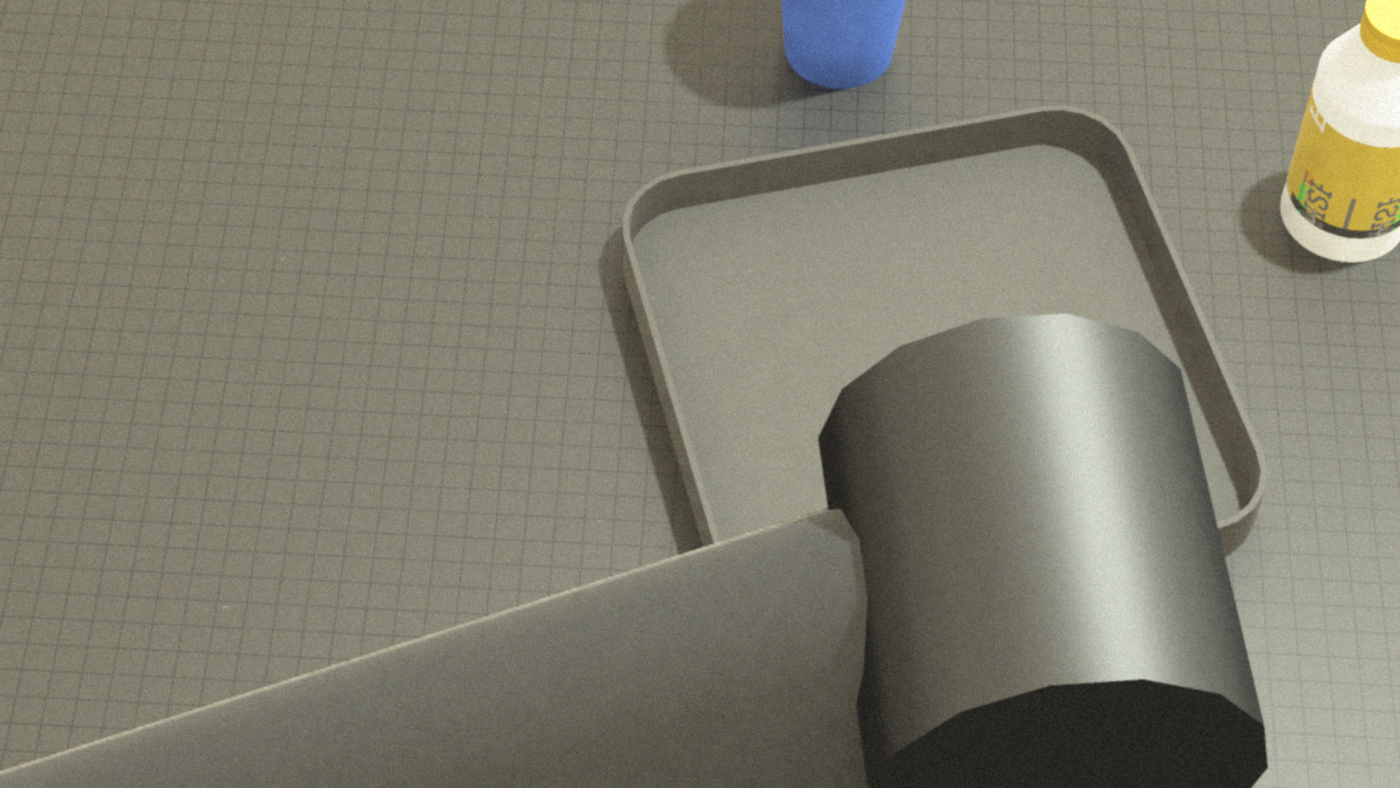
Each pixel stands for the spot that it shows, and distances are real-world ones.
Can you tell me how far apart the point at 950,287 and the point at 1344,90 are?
0.572 ft

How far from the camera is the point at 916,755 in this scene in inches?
16.22

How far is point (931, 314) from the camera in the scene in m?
1.185

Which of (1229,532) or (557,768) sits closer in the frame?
(557,768)

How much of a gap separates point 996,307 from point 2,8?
45.3 cm

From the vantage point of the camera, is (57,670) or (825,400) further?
(825,400)

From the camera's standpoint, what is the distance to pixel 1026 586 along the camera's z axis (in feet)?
1.341

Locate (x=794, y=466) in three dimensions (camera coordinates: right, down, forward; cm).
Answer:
(3.7, 2.8, 114.0)

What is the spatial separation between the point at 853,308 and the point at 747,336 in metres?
0.045

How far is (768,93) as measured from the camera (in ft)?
4.123

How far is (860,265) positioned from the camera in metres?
1.199

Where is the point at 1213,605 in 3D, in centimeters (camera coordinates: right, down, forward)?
(7.3, 3.0, 41.8)

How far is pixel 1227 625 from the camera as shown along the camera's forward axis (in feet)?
1.377

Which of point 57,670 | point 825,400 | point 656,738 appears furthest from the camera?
point 825,400

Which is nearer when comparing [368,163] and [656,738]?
[656,738]

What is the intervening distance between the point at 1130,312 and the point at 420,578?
1.011 feet

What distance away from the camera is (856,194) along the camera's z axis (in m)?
1.221

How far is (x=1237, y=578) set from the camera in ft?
3.665

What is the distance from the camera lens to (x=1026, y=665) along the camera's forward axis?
1.320 feet

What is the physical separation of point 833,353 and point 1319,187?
208 millimetres

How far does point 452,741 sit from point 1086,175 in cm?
81.7

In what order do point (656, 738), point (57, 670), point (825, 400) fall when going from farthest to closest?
1. point (825, 400)
2. point (57, 670)
3. point (656, 738)

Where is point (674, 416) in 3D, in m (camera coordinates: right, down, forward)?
(-0.010, 0.009, 1.131)
